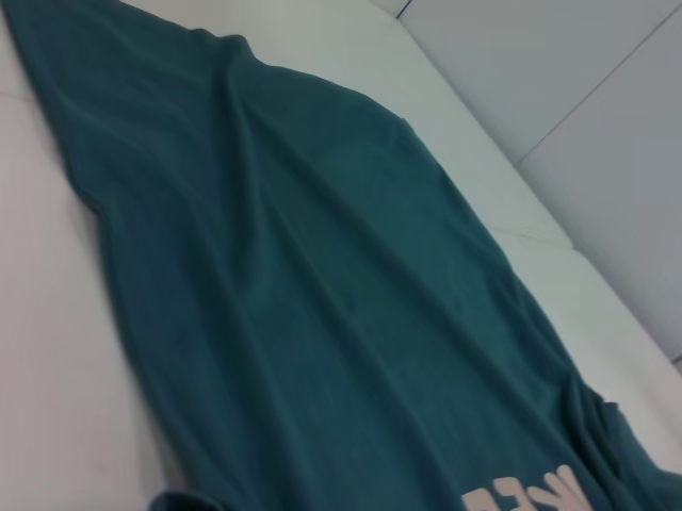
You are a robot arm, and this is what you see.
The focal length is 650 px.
As the crow flies, the surface at [467, 118] to the surface at [556, 229] is two hundred forty-nine millimetres.
Ranking the surface at [467, 118] and the surface at [261, 365] by depth, the farther comes out as the surface at [467, 118].
When the surface at [70, 148] and the surface at [609, 223] are compared by distance to the camera, the closer is the surface at [70, 148].
From the viewpoint of this photo, the surface at [556, 229] is nine hundred seventy-three millimetres away.
A straight line from the surface at [609, 223] to the surface at [38, 440] would be nine hundred seven millimetres long.
